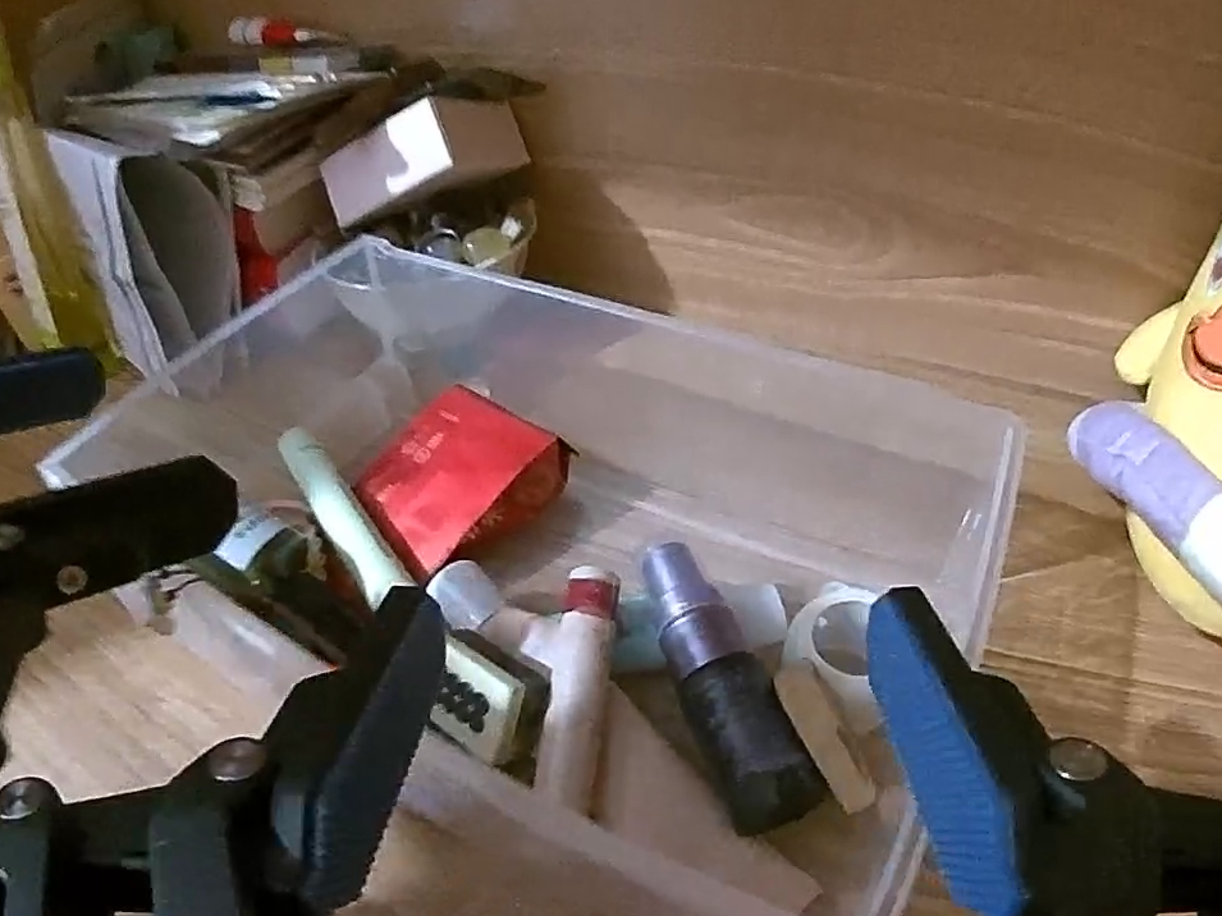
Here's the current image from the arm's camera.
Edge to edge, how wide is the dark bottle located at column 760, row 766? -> 0.024m
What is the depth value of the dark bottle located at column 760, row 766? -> 0.175m
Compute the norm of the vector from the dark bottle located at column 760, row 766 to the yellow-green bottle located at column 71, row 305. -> 0.401m
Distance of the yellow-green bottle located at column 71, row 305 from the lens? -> 0.339m
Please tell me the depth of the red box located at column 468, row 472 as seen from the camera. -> 0.267m
